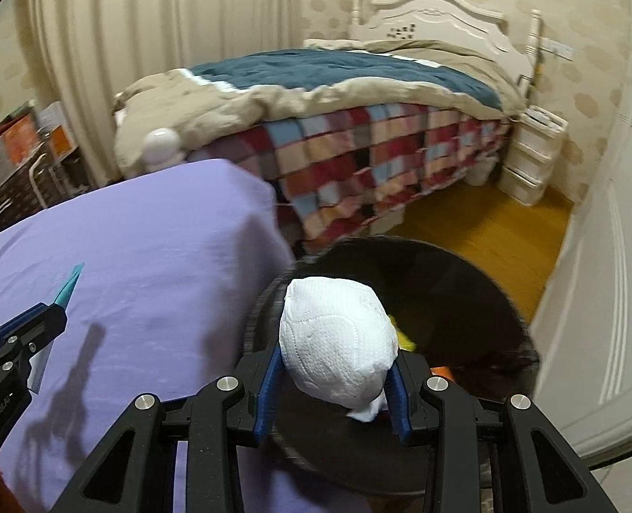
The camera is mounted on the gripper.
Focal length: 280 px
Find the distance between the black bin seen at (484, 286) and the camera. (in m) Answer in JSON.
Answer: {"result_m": 0.269}
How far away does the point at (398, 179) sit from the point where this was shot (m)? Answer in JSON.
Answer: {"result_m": 0.793}
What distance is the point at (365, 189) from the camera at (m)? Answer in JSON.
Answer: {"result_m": 0.720}
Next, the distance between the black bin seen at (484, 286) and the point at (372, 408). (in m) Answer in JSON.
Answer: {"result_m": 0.176}
